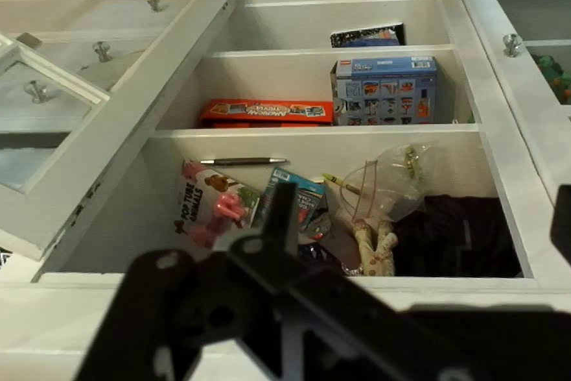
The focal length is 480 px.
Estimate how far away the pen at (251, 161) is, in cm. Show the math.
Actual size ≈ 14.0 cm
Endpoints: (199, 161), (286, 161)
Size in pixels = 286 - 199 = 87 px
Distance = focal length × actual size / size in pixels = 480 × 14.0 / 87 = 77.2 cm
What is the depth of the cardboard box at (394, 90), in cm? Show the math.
Actual size ≈ 19.6 cm
Endpoints: (333, 92), (436, 90)
Size in pixels = √((436 - 333)² + (92 - 90)²) = 103 px
Distance = focal length × actual size / size in pixels = 480 × 19.6 / 103 = 91.3 cm
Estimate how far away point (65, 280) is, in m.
0.48
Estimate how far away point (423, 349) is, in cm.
7.4
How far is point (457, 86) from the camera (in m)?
0.97
